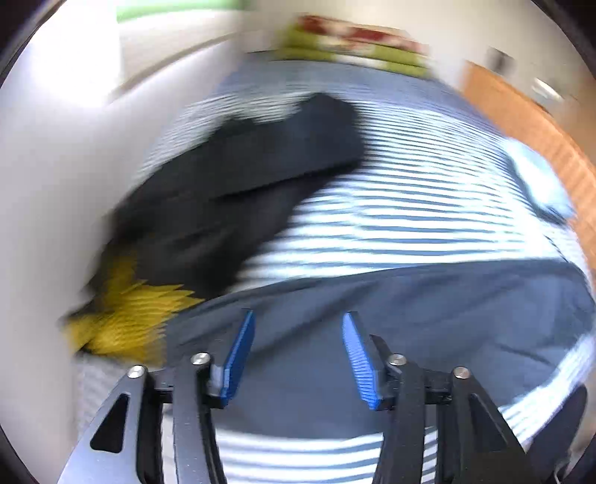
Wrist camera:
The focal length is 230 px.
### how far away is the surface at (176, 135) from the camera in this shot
The surface at (176, 135) sits about 48.7cm away.

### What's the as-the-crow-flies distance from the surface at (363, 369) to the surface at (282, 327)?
That's roughly 19.2cm.

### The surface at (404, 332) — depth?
About 25.6cm from the camera.

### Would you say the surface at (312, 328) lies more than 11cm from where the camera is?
Yes.

